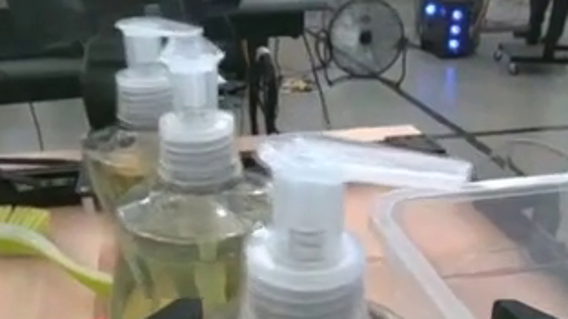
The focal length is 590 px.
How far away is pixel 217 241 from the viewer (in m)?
0.192

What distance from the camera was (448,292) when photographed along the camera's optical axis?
9.70 inches

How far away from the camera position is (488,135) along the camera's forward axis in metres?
3.766

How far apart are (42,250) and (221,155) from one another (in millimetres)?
399

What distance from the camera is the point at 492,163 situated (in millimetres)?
3343

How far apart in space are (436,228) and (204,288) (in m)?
0.172

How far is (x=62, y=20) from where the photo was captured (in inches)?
15.70

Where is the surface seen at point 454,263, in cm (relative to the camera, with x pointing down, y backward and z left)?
(6.3, -34.9, -10.3)

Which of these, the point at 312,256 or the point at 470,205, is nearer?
the point at 312,256

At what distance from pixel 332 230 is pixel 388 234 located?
0.616ft

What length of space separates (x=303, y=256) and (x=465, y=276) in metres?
0.278

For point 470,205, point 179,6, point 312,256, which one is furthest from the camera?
point 179,6

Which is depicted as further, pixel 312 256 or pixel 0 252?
pixel 0 252

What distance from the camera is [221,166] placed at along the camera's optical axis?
202 mm

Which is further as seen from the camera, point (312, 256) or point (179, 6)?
point (179, 6)

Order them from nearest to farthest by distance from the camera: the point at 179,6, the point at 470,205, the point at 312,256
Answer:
1. the point at 312,256
2. the point at 470,205
3. the point at 179,6

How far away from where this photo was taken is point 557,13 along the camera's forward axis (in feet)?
17.486

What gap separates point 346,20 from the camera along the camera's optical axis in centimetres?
538.8

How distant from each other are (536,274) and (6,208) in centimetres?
50.2

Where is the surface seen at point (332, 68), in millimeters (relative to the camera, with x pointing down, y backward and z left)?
(-751, -5055, -406)

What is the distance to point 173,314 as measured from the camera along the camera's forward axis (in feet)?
0.315

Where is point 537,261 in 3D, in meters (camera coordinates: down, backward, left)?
(0.064, -0.362, -0.159)

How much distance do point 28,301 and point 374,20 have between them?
5204 millimetres
